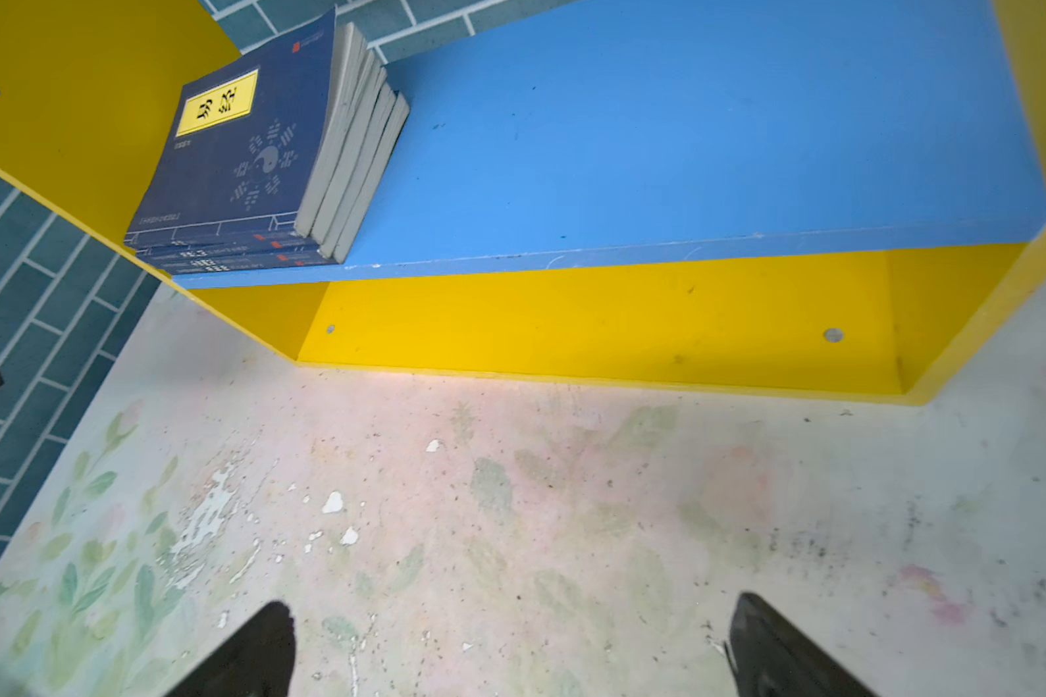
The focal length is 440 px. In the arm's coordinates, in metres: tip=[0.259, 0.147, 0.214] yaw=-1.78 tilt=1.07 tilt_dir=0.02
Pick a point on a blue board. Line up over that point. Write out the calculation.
Blue board: pixel (758, 105)
Going straight down, the gripper lands at: (634, 645)
Offset right in the picture ≈ 0.109 m
Offset up in the picture ≈ 0.198 m
Picture right, in the arm's axes = (cos(yaw), sin(yaw)) = (cos(-1.78), sin(-1.78)) = (-0.208, -0.978)
Picture up, in the arm's axes = (-sin(yaw), cos(yaw)) = (0.978, -0.208)
Move = offset right × picture right + offset up × picture up = 0.109 × (-0.208, -0.978) + 0.198 × (0.978, -0.208) = (0.171, -0.148) m
Target = tip + move = (0.259, 0.147) + (0.171, -0.148) = (0.430, -0.001) m
Length of the move = √(0.171² + (-0.148)²) = 0.226 m
Lined up to begin with (within 0.02 m)? 0.226 ≥ 0.02, so no
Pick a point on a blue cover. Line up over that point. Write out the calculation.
Blue cover: pixel (232, 174)
Going straight down, the gripper lands at: (634, 645)
Offset right in the picture ≈ -0.189 m
Offset up in the picture ≈ 0.247 m
Picture right, in the arm's axes = (cos(yaw), sin(yaw)) = (cos(-1.78), sin(-1.78)) = (-0.208, -0.978)
Picture up, in the arm's axes = (-sin(yaw), cos(yaw)) = (0.978, -0.208)
Move = offset right × picture right + offset up × picture up = -0.189 × (-0.208, -0.978) + 0.247 × (0.978, -0.208) = (0.281, 0.133) m
Target = tip + move = (0.259, 0.147) + (0.281, 0.133) = (0.540, 0.280) m
Length of the move = √(0.281² + 0.133²) = 0.311 m
Lined up to begin with (within 0.02 m)? 0.311 ≥ 0.02, so no
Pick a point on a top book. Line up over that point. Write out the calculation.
Top book: pixel (284, 132)
Going straight down, the gripper lands at: (634, 645)
Offset right in the picture ≈ -0.142 m
Offset up in the picture ≈ 0.253 m
Picture right, in the arm's axes = (cos(yaw), sin(yaw)) = (cos(-1.78), sin(-1.78)) = (-0.208, -0.978)
Picture up, in the arm's axes = (-sin(yaw), cos(yaw)) = (0.978, -0.208)
Move = offset right × picture right + offset up × picture up = -0.142 × (-0.208, -0.978) + 0.253 × (0.978, -0.208) = (0.277, 0.086) m
Target = tip + move = (0.259, 0.147) + (0.277, 0.086) = (0.536, 0.233) m
Length of the move = √(0.277² + 0.086²) = 0.290 m
Lined up to begin with (within 0.02 m)? 0.290 ≥ 0.02, so no
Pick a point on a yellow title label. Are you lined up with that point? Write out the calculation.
Yellow title label: pixel (218, 105)
Going straight down, the gripper lands at: (634, 645)
Offset right in the picture ≈ -0.214 m
Offset up in the picture ≈ 0.313 m
Picture right, in the arm's axes = (cos(yaw), sin(yaw)) = (cos(-1.78), sin(-1.78)) = (-0.208, -0.978)
Picture up, in the arm's axes = (-sin(yaw), cos(yaw)) = (0.978, -0.208)
Move = offset right × picture right + offset up × picture up = -0.214 × (-0.208, -0.978) + 0.313 × (0.978, -0.208) = (0.351, 0.144) m
Target = tip + move = (0.259, 0.147) + (0.351, 0.144) = (0.610, 0.291) m
Length of the move = √(0.351² + 0.144²) = 0.379 m
Lined up (within 0.02 m)? 0.379 ≥ 0.02, so no
